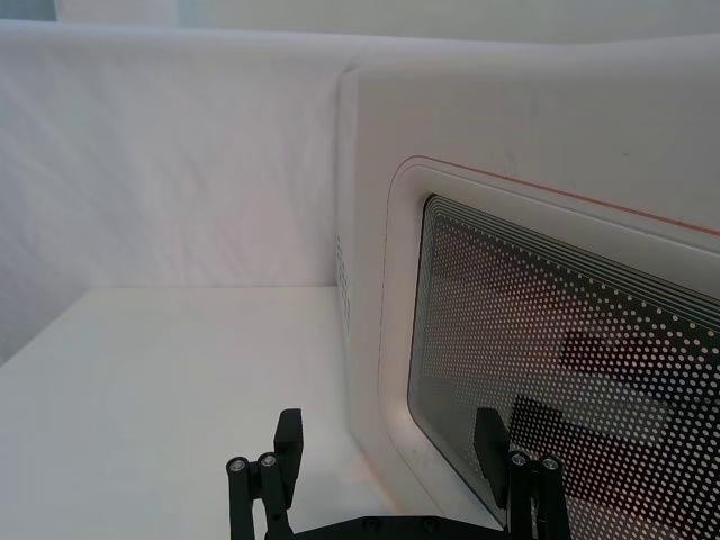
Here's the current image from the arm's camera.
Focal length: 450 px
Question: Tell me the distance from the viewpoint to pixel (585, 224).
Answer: roughly 0.132 m

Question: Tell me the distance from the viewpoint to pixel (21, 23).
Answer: roughly 0.448 m

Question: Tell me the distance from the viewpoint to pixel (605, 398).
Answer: roughly 0.142 m

